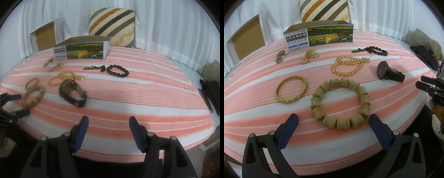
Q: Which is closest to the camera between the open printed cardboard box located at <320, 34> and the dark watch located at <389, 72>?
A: the dark watch
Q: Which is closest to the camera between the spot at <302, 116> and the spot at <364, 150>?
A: the spot at <364, 150>
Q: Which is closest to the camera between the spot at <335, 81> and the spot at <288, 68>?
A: the spot at <335, 81>
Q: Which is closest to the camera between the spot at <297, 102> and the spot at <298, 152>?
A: the spot at <298, 152>
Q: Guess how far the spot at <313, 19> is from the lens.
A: 43.5 cm
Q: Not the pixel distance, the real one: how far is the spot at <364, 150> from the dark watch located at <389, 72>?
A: 14.4 cm
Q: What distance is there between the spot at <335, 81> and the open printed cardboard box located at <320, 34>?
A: 23.0 cm
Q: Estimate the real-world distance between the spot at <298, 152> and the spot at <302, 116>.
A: 5.3 cm
